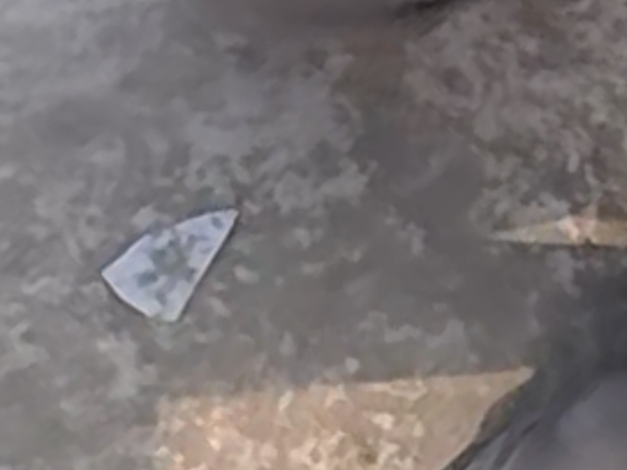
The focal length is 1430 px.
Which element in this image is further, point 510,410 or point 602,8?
point 602,8

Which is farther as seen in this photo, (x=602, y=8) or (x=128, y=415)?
(x=602, y=8)

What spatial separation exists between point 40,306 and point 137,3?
16.5 cm

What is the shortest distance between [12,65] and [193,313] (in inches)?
6.34

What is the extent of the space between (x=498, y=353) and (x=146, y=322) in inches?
6.55

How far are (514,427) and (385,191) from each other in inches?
5.27

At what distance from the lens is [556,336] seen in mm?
670

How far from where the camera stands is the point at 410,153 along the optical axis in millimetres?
702

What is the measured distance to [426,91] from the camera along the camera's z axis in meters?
0.72

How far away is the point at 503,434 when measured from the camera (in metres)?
0.64

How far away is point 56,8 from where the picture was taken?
73.1cm

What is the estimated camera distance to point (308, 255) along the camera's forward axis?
0.69 metres

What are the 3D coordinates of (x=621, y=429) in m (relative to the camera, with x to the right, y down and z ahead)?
(0.129, 0.081, 0.596)

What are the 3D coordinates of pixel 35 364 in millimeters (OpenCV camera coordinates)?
(-129, 60, 664)

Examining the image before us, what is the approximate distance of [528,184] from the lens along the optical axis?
697 millimetres

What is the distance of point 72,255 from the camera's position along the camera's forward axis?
0.68m

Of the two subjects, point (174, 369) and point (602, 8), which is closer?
point (174, 369)

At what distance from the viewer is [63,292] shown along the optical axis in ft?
2.22

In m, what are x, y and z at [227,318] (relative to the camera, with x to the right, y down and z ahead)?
(-0.041, 0.039, 0.675)

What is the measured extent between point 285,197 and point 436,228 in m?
0.07

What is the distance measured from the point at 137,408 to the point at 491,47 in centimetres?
25.4
